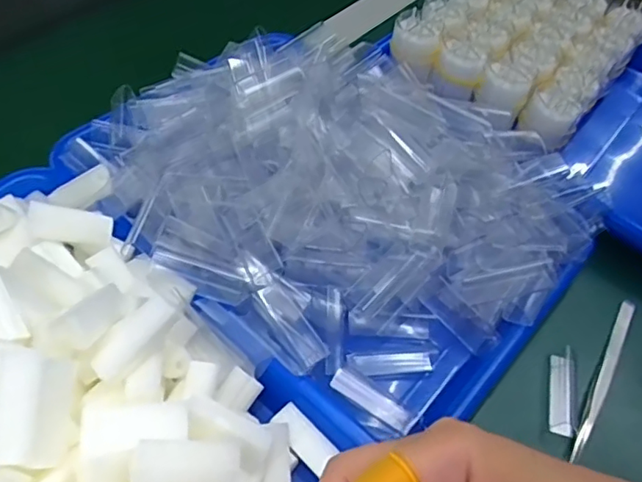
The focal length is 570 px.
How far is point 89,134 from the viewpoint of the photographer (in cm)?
40.5

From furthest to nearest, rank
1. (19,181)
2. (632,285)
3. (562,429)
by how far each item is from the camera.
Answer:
(632,285) → (19,181) → (562,429)

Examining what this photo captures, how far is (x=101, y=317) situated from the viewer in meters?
0.280

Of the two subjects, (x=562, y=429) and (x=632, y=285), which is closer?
(x=562, y=429)

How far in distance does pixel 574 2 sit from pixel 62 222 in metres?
0.499

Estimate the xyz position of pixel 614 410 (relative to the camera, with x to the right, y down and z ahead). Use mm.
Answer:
(187, 108, 364)

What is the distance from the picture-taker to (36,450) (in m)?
0.236

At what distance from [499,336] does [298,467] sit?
151 mm

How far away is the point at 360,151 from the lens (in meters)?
0.400

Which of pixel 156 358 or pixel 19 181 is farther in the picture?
pixel 19 181

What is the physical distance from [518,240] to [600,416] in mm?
121

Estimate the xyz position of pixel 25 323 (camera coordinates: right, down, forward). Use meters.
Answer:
(-0.145, 0.040, 0.280)

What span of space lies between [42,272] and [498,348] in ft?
0.901

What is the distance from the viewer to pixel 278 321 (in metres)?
0.346

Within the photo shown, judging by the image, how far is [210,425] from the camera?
0.883 feet

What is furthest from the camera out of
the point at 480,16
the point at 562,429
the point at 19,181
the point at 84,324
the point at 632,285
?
the point at 480,16

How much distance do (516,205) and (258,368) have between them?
21.0 cm

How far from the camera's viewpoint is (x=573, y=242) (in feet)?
1.267

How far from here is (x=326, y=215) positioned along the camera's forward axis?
0.381m

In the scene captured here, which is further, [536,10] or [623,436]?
[536,10]

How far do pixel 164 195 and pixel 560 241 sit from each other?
0.855ft

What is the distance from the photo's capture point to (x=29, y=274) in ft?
1.001

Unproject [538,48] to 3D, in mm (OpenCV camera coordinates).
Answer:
(183, -161, 481)
